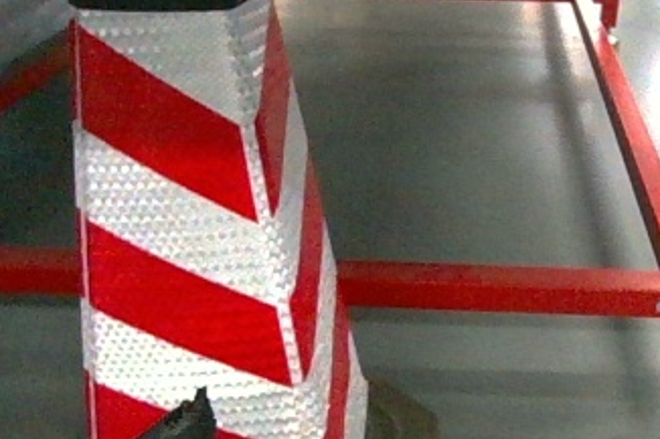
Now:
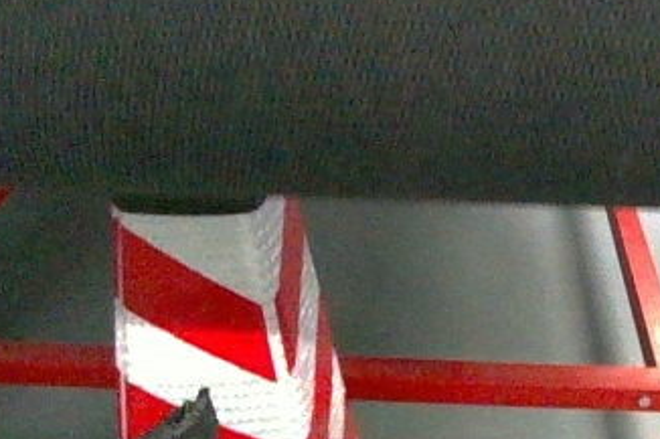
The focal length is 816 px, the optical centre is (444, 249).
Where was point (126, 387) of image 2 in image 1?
[87, 230]
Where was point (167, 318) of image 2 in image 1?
[132, 142]
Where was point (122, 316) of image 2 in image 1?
[82, 143]
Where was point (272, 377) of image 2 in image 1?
[252, 215]
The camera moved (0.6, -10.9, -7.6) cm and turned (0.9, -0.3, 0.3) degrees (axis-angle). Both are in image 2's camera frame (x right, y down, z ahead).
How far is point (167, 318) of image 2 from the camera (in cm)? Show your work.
In image 1: (132, 142)
Lens distortion: small
Without the rotation = (132, 142) rotated by (-0.9, 0.3, -0.3) degrees = (137, 157)
Shift in y = 157 − 318 = -161 px
Pixels from centre = 157 − 249 = -92 px
Depth = (focal length × move down − pixels from centre × move ahead) / shift = (816 × (-10.9) − (-92) × (-7.6)) / (-161) = (-8894.4 − 699.2) / (-161) = -9593.6 / (-161) = 59.6 cm
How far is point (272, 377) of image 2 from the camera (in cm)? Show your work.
In image 1: (252, 215)
Lens distortion: small
Without the rotation = (252, 215) rotated by (-0.9, 0.3, -0.3) degrees = (256, 229)
Shift in y = 229 − 377 = -148 px
Pixels from centre = 229 − 249 = -20 px
Depth = (focal length × move down − pixels from centre × move ahead) / shift = (816 × (-10.9) − (-20) × (-7.6)) / (-148) = (-8894.4 − 152) / (-148) = -9046.4 / (-148) = 61.1 cm
